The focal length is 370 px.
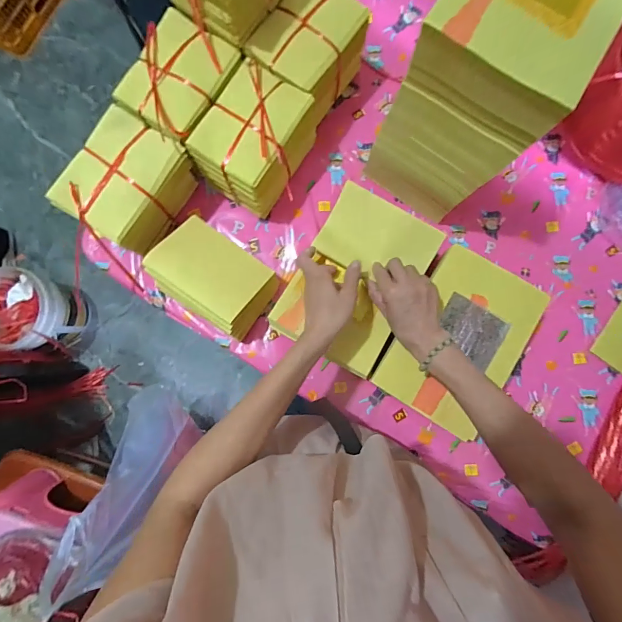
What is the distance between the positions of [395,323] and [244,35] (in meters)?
0.46

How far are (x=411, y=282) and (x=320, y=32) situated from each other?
15.50 inches

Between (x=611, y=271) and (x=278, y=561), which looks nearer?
(x=278, y=561)

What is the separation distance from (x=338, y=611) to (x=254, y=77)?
60.7cm

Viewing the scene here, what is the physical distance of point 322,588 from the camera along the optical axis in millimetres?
201

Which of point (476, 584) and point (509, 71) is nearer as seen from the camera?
point (476, 584)

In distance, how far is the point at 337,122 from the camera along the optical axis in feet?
2.18

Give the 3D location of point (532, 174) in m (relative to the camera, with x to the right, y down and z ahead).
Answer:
(0.388, -0.239, 0.650)

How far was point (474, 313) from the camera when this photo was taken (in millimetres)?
521

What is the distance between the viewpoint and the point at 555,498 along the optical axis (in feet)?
1.14

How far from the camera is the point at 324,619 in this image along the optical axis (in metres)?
0.19

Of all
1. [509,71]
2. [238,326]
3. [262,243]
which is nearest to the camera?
[509,71]

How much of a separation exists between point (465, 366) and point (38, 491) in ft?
3.12

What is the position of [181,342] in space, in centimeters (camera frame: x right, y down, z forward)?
(-48.0, 11.7, 137.5)

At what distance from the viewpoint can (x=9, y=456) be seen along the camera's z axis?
961mm

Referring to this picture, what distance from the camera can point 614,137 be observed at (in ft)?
1.97

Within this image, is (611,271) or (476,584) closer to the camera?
(476,584)

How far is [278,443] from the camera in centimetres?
48.0

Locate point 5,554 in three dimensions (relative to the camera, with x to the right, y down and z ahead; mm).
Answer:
(-583, 466, 710)

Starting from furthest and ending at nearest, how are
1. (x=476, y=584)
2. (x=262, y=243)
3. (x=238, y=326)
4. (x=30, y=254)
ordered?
1. (x=30, y=254)
2. (x=262, y=243)
3. (x=238, y=326)
4. (x=476, y=584)

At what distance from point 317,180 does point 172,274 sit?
298 millimetres

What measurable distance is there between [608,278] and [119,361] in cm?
142.1

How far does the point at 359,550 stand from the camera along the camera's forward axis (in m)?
0.22
